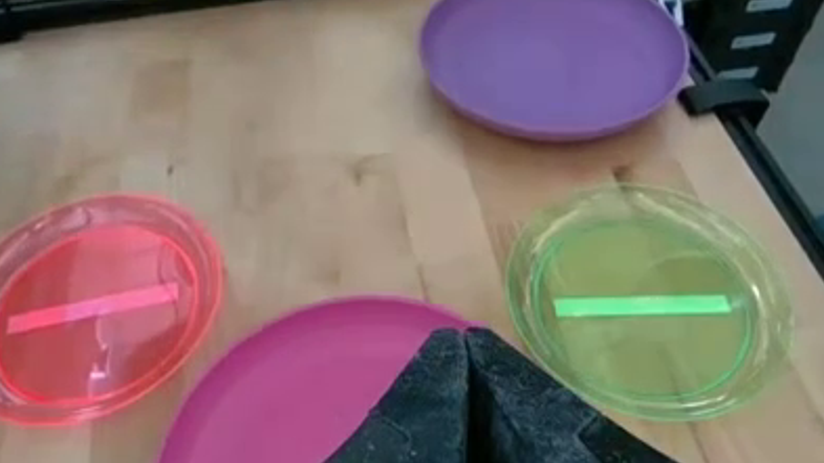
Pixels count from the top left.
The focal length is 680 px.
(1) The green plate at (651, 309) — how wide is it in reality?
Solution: around 15.7 centimeters
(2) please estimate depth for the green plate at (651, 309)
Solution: around 38.5 centimeters
